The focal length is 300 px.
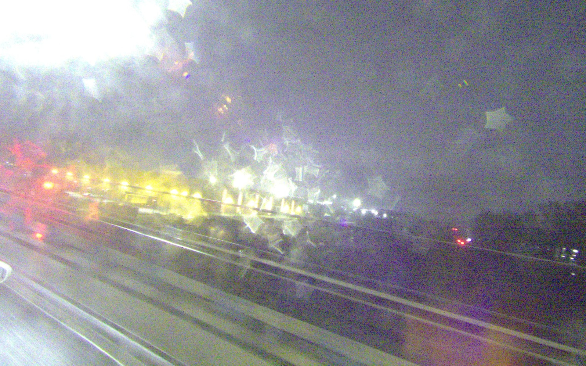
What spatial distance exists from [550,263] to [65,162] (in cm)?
1339

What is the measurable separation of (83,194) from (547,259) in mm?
11547

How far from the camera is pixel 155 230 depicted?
789 centimetres

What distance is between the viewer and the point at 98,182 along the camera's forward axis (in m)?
9.15

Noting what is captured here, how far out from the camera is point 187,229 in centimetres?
735

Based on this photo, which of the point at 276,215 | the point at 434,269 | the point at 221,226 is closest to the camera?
the point at 276,215

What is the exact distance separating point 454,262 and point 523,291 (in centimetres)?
6930

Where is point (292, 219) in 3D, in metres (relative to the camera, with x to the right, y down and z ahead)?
(-0.04, 0.54, 6.06)

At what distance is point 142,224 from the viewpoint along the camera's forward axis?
26.7ft

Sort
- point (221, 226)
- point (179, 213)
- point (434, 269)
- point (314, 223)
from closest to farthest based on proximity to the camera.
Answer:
point (314, 223) < point (221, 226) < point (179, 213) < point (434, 269)

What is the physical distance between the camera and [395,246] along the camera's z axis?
16.7 feet

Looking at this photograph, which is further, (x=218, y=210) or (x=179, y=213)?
(x=179, y=213)

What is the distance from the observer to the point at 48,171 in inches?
343

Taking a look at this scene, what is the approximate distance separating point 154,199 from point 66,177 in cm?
478

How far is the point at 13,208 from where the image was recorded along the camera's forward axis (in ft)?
17.2

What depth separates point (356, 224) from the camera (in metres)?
5.30

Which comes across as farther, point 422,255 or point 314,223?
point 314,223

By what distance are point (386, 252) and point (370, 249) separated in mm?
271

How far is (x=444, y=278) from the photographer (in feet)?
197

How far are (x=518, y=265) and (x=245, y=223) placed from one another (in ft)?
16.0

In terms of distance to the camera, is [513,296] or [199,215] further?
[513,296]

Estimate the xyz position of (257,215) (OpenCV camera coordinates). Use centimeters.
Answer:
(-80, 51, 651)

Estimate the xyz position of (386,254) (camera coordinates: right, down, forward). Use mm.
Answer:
(1577, 1046, 5160)
